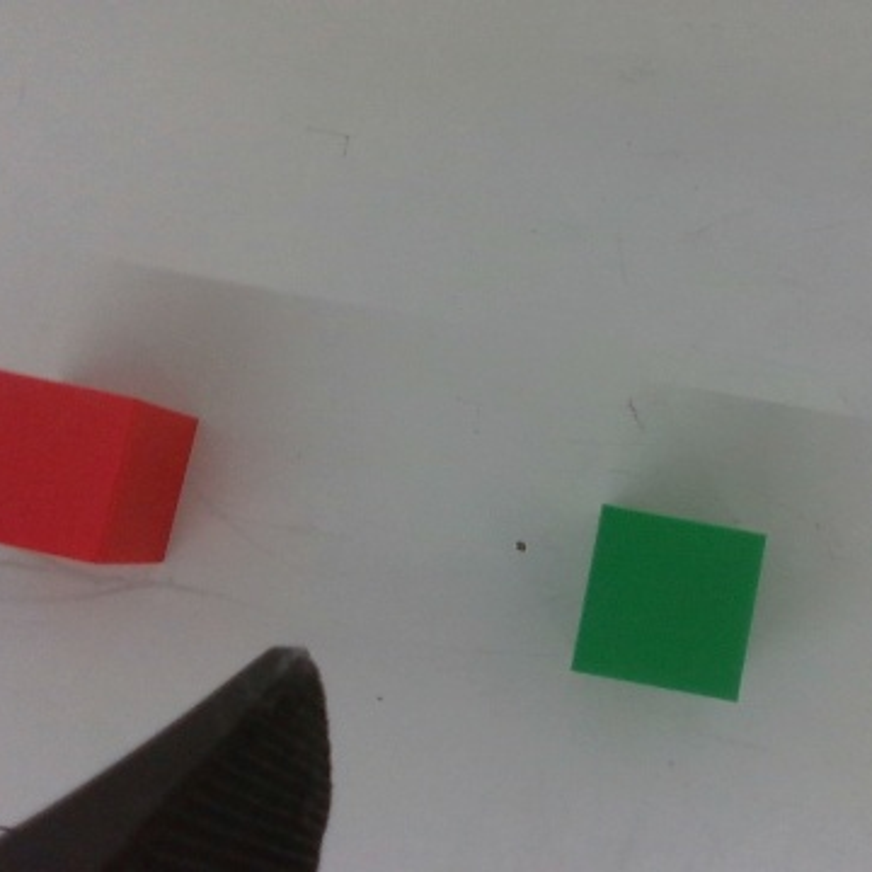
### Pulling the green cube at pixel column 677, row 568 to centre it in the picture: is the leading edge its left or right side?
left

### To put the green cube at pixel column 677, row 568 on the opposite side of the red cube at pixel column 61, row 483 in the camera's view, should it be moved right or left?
left

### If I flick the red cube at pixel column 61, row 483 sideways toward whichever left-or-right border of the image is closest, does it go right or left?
left

